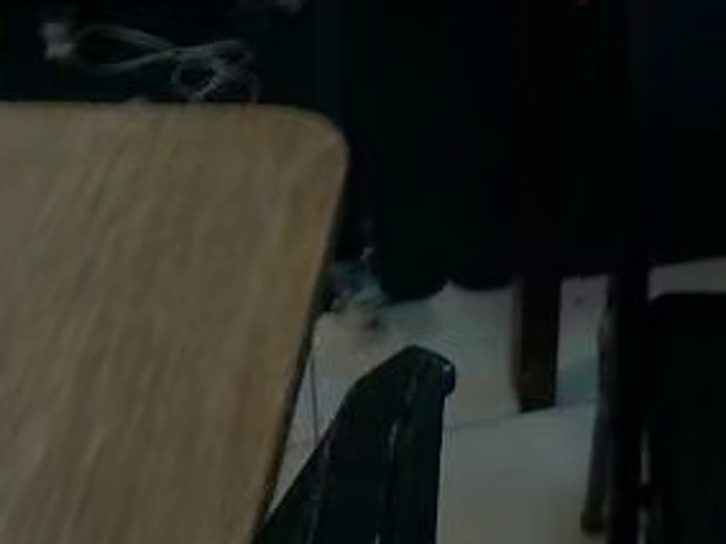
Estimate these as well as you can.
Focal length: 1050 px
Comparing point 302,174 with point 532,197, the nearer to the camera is point 302,174.
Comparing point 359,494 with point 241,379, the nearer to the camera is point 359,494.
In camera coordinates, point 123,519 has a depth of 9.5 in.
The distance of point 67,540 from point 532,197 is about 28.3 in.
